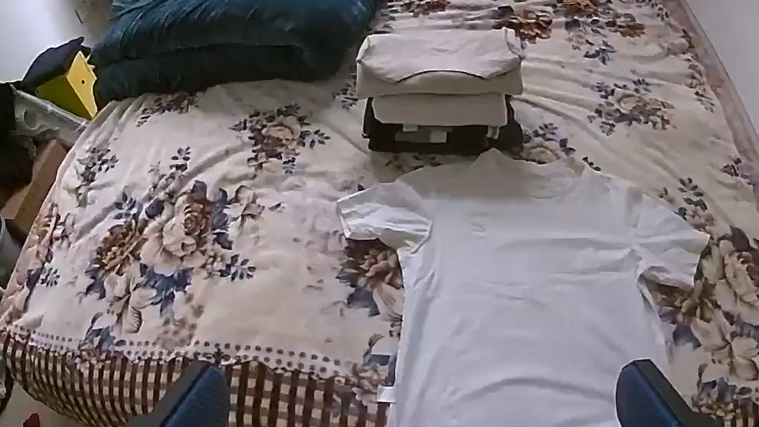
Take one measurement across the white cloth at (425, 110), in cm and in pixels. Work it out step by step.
Real size ≈ 25.3 cm
Edge pixels: (372, 110), (506, 110)
Apparent size = 506 − 372 = 134 px
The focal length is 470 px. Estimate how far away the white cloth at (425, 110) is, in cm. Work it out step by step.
Distance from the camera = focal length × real size / apparent size = 470 × 25.3 / 134 = 88.7 cm
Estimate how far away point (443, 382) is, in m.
0.711
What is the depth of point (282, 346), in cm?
74.0
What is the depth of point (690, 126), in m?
1.044
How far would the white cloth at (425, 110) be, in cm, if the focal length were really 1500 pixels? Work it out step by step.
Distance from the camera = focal length × real size / apparent size = 1500 × 25.3 / 134 = 283.2 cm
